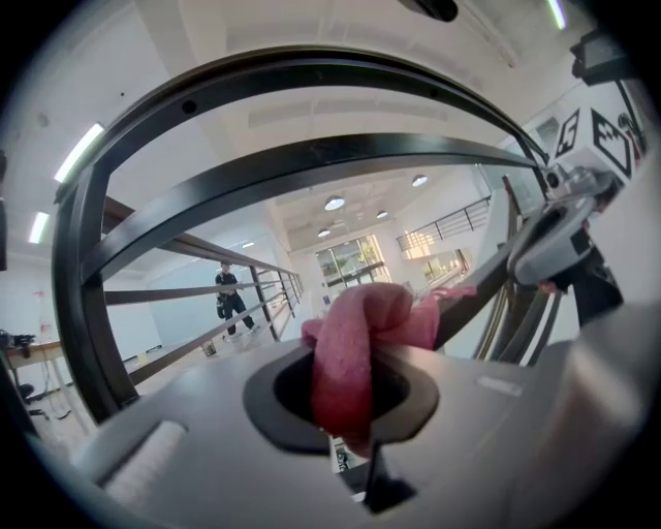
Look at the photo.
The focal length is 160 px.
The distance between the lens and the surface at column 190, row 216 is 9.4 centimeters.
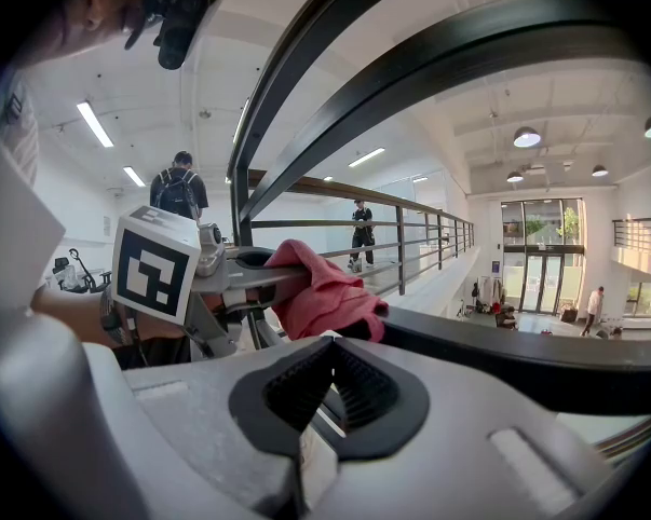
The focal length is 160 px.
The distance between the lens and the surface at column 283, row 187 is 23.4 centimeters.
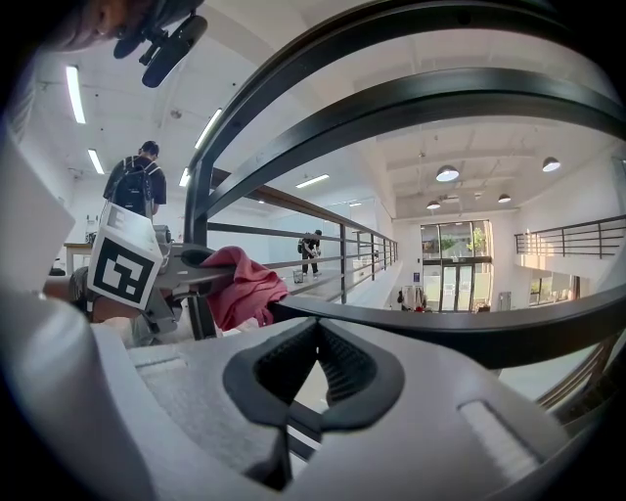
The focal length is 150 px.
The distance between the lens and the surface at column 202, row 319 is 32.5 centimeters.
